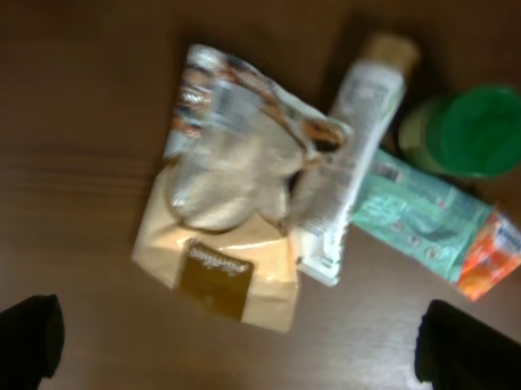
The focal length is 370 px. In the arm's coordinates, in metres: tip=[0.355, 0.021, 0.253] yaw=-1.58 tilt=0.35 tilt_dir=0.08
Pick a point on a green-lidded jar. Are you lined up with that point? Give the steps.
Green-lidded jar: pixel (468, 133)
Spot straight below the gripper: (243, 202)
Error right in the picture ≈ 0.161 m
Error up in the picture ≈ 0.058 m
Picture right, in the arm's axes = (cos(yaw), sin(yaw)) = (cos(-1.58), sin(-1.58)) = (-0.009, -1.000)
Picture up, in the arm's axes = (-sin(yaw), cos(yaw)) = (1.000, -0.009)
Move = error right · picture right + error up · picture up = 0.161 · (-0.009, -1.000) + 0.058 · (1.000, -0.009) = (0.057, -0.162) m
Goal = tip + move = (0.355, 0.021) + (0.057, -0.162) = (0.412, -0.141) m
Distance to move = √(0.057² + (-0.162)²) = 0.172 m
Lined up (within 0.02 m)? 0.172 ≥ 0.02, so no
